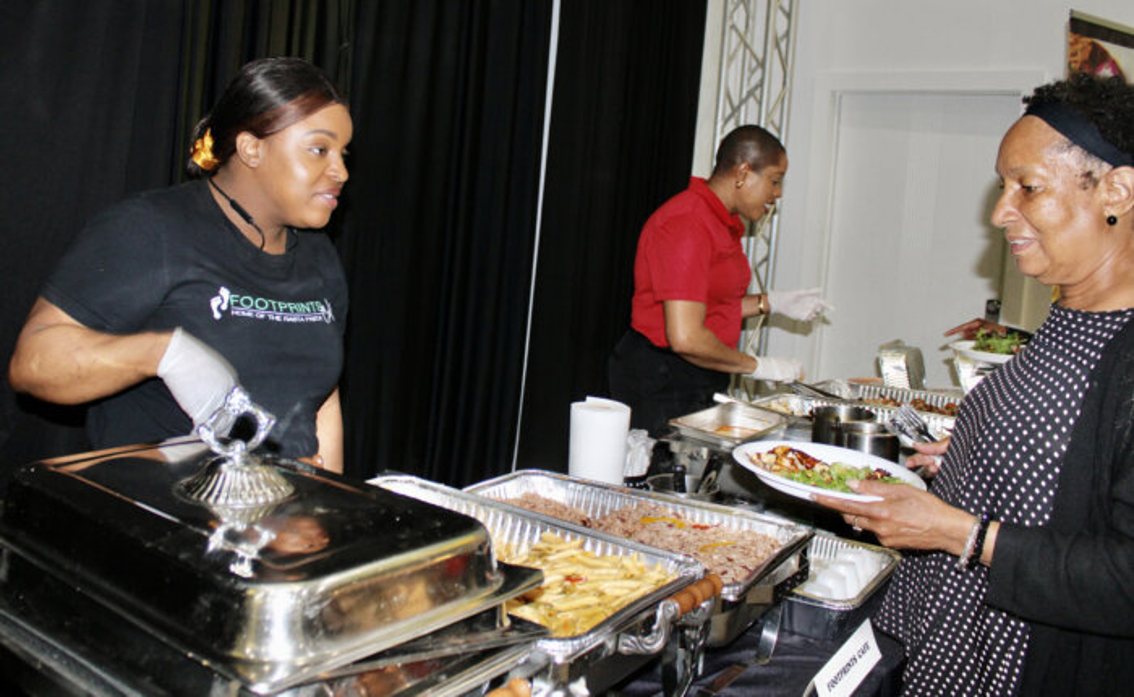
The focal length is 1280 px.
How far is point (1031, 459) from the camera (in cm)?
143.9
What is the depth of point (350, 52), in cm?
249.9
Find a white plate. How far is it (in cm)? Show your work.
Position in the image: (827, 457)
Endpoints: (733, 457), (924, 482)
Span in the image = sqrt((924 - 733)^2 + (482 - 457)^2) = 193 px
Actual span ≈ 27.8 cm
Depth = focal length * actual span / span in the image = 1280 * 27.8 / 193 = 184.4 cm
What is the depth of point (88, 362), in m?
1.461
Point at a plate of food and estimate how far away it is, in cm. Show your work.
Position in the image: (818, 469)
Endpoints: (733, 457), (924, 482)
Span in the image = sqrt((924 - 733)^2 + (482 - 457)^2) = 193 px
Actual span ≈ 26.6 cm
Depth = focal length * actual span / span in the image = 1280 * 26.6 / 193 = 176.4 cm
